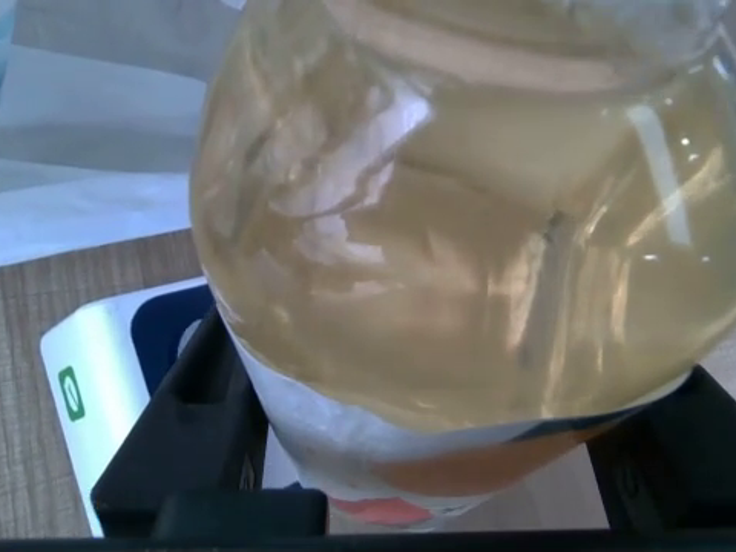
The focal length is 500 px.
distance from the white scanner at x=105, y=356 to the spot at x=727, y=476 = 16.2 cm
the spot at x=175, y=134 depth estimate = 24.2 cm
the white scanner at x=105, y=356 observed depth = 16.0 cm
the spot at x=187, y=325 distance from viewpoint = 17.9 cm
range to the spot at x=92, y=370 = 15.9 cm
